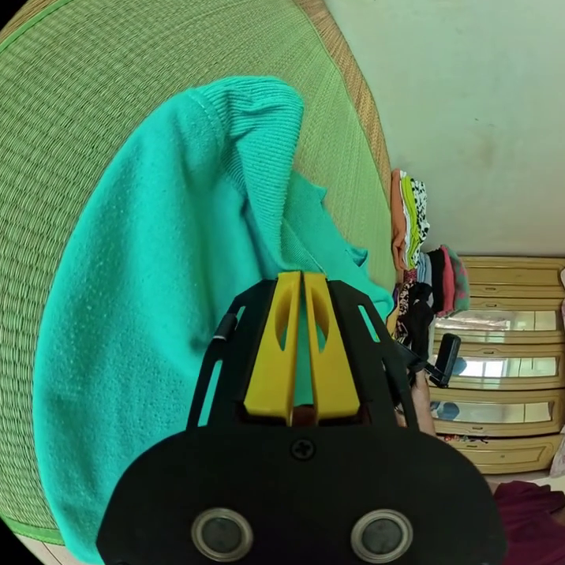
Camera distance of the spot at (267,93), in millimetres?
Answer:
That's 117mm.
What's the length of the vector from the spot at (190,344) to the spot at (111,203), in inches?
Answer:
Around 3in.
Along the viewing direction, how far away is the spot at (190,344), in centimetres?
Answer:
It's 12cm away.
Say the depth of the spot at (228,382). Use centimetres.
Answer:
7cm.
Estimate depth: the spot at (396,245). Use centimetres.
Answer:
89cm.
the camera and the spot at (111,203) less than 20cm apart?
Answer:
Yes.
